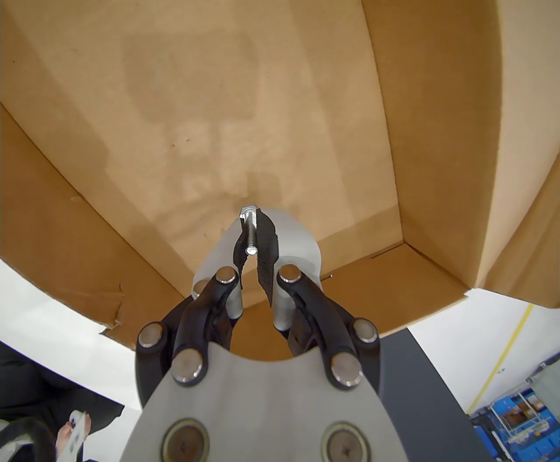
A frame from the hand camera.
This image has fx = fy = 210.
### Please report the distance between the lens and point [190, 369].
0.055 m

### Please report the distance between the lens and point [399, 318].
0.143 m

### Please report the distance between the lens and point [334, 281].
0.186 m

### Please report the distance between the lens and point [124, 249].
0.150 m

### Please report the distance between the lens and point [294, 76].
0.115 m

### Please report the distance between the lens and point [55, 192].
0.119 m

